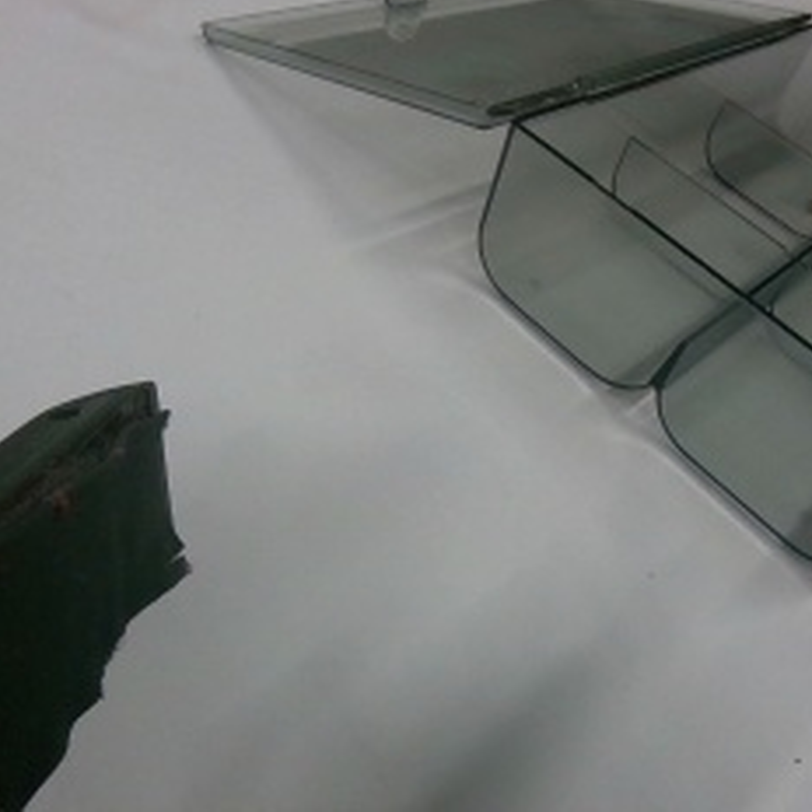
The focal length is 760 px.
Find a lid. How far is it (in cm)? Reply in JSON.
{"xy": [537, 29], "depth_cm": 30.9}
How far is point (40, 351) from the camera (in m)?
0.15
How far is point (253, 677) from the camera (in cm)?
12.5
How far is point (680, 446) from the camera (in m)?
0.18
